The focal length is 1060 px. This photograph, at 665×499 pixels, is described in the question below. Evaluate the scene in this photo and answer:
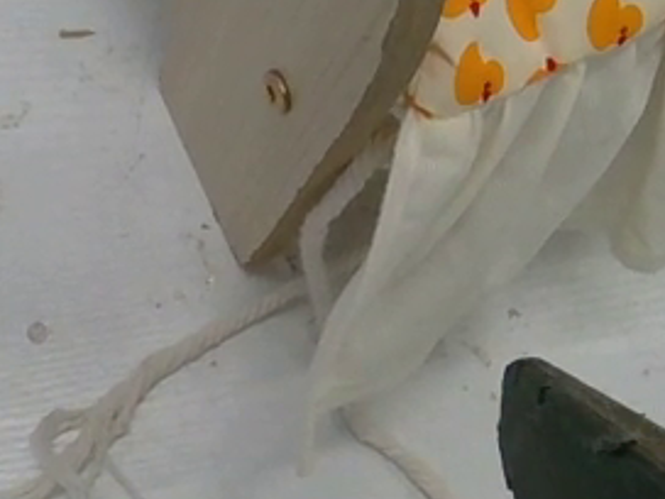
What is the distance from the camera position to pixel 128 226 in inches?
14.00

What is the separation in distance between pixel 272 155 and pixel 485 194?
61 millimetres

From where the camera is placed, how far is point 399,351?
295mm

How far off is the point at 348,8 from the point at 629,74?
3.58 inches

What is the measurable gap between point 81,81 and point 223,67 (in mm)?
83

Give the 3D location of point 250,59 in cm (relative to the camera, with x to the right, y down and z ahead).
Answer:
(-2.3, -5.1, 28.7)

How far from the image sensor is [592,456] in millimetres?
115

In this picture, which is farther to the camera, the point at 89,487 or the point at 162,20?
the point at 162,20

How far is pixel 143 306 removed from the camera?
0.349 metres

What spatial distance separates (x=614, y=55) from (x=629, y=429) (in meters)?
0.179

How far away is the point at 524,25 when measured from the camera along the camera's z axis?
260mm

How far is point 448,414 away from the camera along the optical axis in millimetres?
368

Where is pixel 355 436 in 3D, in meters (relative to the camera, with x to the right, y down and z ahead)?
(0.007, 0.062, 0.356)

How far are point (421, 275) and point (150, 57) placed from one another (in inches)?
5.98

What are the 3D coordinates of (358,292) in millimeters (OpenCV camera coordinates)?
(5, 10, 257)

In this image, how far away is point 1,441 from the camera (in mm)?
323

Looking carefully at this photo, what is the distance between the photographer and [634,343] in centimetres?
39.5

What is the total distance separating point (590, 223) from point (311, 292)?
0.289 ft

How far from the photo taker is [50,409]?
331 mm
